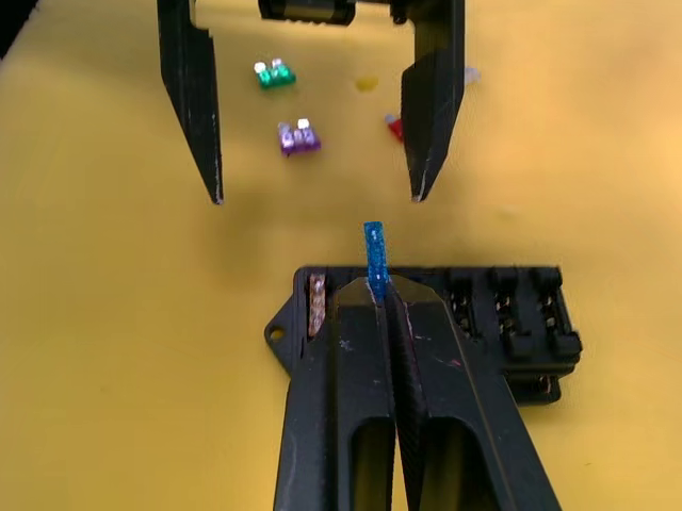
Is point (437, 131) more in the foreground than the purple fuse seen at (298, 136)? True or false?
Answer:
true
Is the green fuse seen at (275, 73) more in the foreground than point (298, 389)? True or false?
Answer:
false
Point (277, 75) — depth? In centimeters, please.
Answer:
21.5 cm
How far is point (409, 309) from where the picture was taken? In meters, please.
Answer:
0.076 m
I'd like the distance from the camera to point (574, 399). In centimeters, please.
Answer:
15.2 cm
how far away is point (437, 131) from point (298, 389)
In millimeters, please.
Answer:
111 mm
